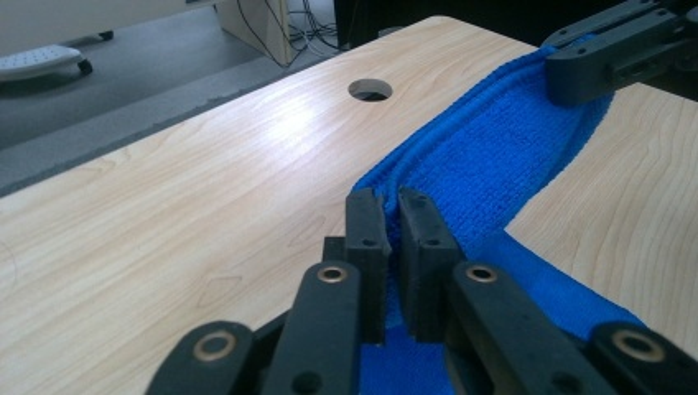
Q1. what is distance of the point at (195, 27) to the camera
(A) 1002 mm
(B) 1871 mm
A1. B

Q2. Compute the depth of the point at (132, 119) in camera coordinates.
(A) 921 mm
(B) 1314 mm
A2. B

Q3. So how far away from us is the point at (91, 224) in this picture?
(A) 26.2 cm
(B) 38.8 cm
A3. A

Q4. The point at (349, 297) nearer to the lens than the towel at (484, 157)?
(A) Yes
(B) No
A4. A

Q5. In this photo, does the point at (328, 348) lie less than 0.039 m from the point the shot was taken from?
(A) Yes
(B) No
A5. B

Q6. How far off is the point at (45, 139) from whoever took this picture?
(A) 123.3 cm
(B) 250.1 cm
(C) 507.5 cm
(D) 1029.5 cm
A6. A

